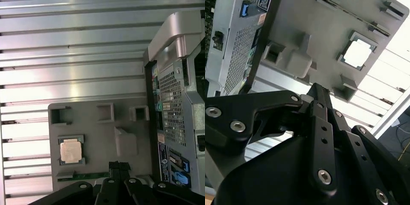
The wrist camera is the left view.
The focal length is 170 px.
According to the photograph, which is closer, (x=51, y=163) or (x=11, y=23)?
(x=51, y=163)

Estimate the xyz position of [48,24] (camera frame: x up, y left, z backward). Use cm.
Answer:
(17.7, 12.2, -38.5)

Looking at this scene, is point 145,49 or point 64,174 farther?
point 145,49

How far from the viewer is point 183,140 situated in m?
0.233

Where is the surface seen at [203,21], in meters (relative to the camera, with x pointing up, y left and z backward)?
(0.104, -0.129, -0.211)

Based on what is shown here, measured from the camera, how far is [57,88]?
14.90 inches

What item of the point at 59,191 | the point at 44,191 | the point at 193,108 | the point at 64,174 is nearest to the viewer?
the point at 59,191

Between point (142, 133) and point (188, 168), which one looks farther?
point (142, 133)

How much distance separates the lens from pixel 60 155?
361mm

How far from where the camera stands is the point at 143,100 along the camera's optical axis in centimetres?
36.7

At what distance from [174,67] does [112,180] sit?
6.83 inches

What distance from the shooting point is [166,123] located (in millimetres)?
298

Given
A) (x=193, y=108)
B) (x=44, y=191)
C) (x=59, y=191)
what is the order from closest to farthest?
1. (x=59, y=191)
2. (x=193, y=108)
3. (x=44, y=191)

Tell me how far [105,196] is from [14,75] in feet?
1.208

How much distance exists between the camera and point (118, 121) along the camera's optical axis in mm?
366

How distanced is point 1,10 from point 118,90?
32.0cm

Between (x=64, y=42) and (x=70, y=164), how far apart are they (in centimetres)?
26.6

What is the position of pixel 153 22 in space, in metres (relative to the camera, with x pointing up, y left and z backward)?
(0.182, -0.116, -0.381)

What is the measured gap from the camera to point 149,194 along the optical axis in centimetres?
9.4

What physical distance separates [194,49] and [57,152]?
1.038 ft

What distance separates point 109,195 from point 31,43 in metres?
0.382

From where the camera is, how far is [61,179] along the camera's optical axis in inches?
13.39

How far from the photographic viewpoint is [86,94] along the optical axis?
0.377 meters
